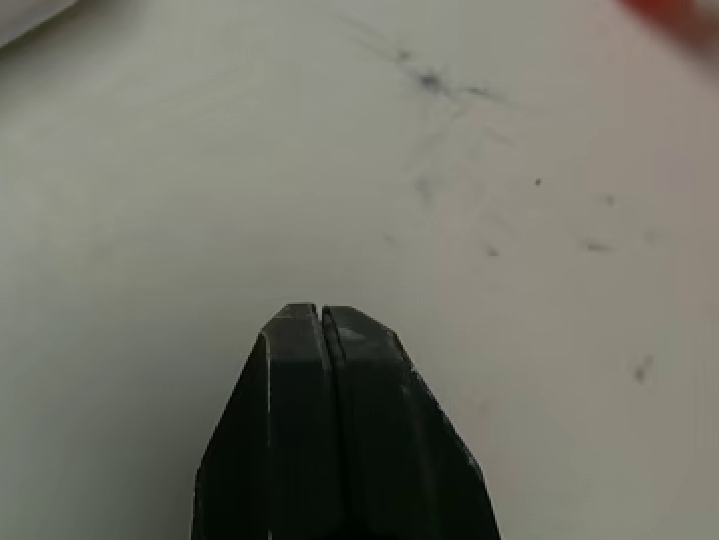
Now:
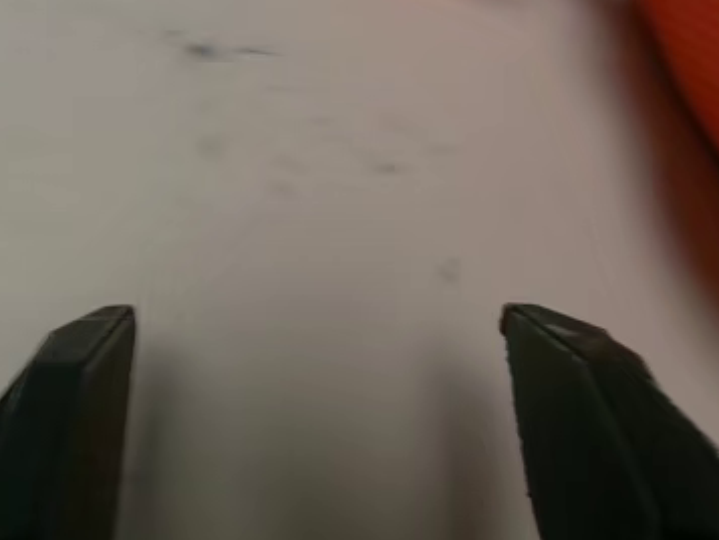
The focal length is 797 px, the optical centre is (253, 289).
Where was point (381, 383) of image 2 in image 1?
[562, 482]
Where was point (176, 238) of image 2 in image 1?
[379, 284]
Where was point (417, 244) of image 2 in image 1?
[615, 335]
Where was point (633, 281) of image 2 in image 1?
out of view
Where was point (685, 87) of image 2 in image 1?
out of view
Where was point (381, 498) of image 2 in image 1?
out of view
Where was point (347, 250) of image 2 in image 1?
[546, 329]
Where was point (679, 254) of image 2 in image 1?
out of view
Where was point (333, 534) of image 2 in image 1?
out of view
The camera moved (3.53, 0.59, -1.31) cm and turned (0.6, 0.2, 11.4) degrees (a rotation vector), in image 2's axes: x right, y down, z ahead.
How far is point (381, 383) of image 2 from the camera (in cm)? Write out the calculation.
Match in image 1: (562, 482)
Lens distortion: small
Corrected for the turn = (562, 482) rotated by (-0.6, -0.2, -11.4) degrees = (592, 426)
Shift in x = 592 − 381 = 211 px
Pixels from centre = 592 − 253 = 339 px
Depth = (focal length × move right − pixels from centre × move ahead) ÷ shift = (797 × 3.53 − 339 × (-1.31)) ÷ 211 = (2813.41 − (-444.09)) ÷ 211 = 3257.5 ÷ 211 = 15.4 cm
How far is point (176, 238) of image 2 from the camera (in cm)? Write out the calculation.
Match in image 1: (379, 284)
Lens distortion: small
Corrected for the turn = (379, 284) rotated by (-0.6, -0.2, -11.4) degrees = (374, 268)
Shift in x = 374 − 176 = 198 px
Pixels from centre = 374 − 253 = 121 px
Depth = (focal length × move right − pixels from centre × move ahead) ÷ shift = (797 × 3.53 − 121 × (-1.31)) ÷ 198 = (2813.41 − (-158.51)) ÷ 198 = 2971.92 ÷ 198 = 15.0 cm
